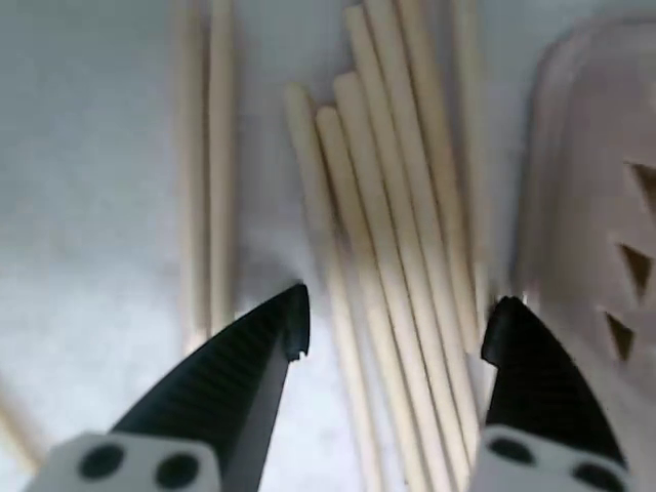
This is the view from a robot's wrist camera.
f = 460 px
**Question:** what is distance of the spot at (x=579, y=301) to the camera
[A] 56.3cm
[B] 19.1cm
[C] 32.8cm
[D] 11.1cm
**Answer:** [D] 11.1cm

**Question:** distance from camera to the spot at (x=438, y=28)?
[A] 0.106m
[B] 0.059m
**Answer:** [A] 0.106m

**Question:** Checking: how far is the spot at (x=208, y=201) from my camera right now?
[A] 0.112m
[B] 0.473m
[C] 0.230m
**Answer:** [A] 0.112m

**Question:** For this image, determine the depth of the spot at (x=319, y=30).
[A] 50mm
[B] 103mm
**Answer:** [B] 103mm

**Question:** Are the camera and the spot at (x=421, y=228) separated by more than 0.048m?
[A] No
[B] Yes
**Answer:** [B] Yes

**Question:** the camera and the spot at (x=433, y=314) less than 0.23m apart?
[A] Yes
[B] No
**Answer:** [A] Yes

